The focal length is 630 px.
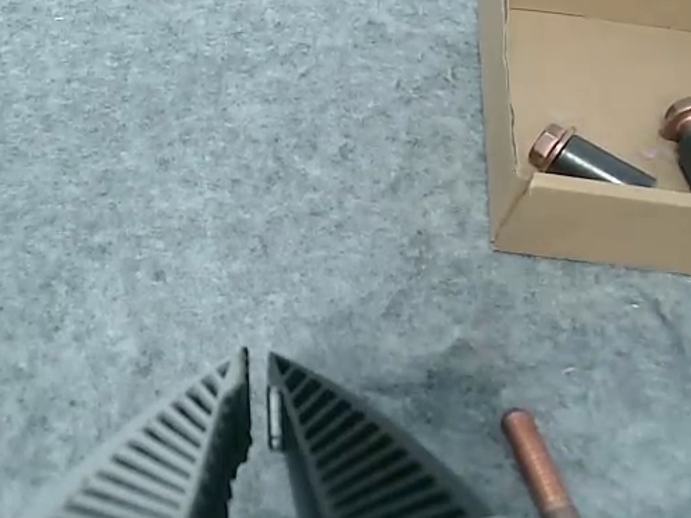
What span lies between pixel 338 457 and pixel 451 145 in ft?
0.62

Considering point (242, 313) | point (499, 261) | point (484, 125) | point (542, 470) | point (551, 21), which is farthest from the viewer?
point (551, 21)

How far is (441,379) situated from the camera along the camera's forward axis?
0.658ft

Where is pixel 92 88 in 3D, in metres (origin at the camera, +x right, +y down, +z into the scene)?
(-0.108, -0.073, 0.265)

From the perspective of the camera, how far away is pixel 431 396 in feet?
0.65

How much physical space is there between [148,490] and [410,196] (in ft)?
0.58

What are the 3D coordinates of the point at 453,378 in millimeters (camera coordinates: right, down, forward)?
(35, 38, 201)

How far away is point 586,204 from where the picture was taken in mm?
204

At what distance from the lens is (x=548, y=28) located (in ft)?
0.99

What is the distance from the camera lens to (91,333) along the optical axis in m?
0.20

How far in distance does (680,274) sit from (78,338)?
212 millimetres

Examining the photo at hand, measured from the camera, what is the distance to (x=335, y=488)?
90 millimetres

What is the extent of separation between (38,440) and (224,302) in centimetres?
6.9

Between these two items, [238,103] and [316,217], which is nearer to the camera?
[316,217]

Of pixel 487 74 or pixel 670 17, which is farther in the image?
pixel 670 17

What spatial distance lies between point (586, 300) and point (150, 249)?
0.507 ft

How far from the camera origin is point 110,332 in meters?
0.20

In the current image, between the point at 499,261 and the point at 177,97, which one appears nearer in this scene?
the point at 499,261

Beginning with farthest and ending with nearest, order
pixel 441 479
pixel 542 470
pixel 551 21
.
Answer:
pixel 551 21 → pixel 542 470 → pixel 441 479

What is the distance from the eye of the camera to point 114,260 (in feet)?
0.71

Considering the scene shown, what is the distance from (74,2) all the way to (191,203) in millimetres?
139

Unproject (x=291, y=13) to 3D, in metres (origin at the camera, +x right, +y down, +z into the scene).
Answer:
(-0.026, -0.119, 0.305)

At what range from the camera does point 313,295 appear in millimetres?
215
